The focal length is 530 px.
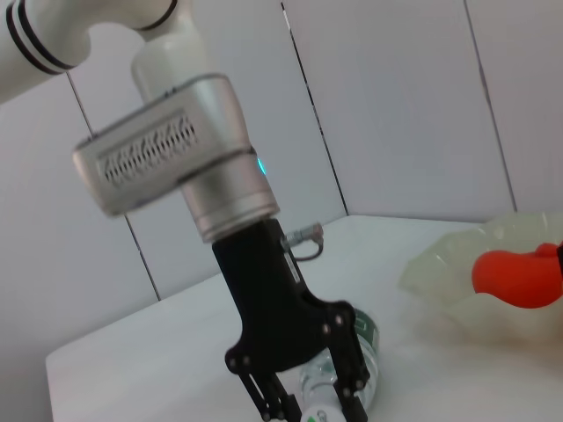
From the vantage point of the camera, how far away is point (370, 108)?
0.896 m

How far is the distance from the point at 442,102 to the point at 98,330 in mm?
640

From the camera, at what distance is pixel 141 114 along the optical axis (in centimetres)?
32.5

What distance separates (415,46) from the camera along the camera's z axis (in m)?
0.763

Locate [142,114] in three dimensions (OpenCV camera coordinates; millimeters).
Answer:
(-88, -59, 325)

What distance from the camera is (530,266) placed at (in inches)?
17.49

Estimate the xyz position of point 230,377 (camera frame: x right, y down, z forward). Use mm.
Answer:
(-58, 171, 554)

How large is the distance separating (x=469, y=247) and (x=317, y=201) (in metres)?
0.499

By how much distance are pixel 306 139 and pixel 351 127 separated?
10.8 cm

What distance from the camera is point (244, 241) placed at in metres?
0.328

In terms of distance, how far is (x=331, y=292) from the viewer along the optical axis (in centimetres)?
69.5

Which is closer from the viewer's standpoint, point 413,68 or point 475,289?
point 475,289

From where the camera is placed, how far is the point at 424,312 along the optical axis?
555mm

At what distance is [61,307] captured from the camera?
2.820 feet

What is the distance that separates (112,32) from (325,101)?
1.264 ft

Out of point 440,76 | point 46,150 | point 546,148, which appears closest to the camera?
point 546,148

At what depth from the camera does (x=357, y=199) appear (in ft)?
3.388

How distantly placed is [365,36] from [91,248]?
55.6cm

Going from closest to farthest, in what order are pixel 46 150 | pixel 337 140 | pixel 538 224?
1. pixel 538 224
2. pixel 46 150
3. pixel 337 140

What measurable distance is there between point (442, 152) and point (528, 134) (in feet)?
0.499

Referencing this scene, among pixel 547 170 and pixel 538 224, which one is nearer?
pixel 538 224

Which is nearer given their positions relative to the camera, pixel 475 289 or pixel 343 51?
pixel 475 289

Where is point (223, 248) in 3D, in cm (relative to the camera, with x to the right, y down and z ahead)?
(-4.0, 2.3, 33.3)
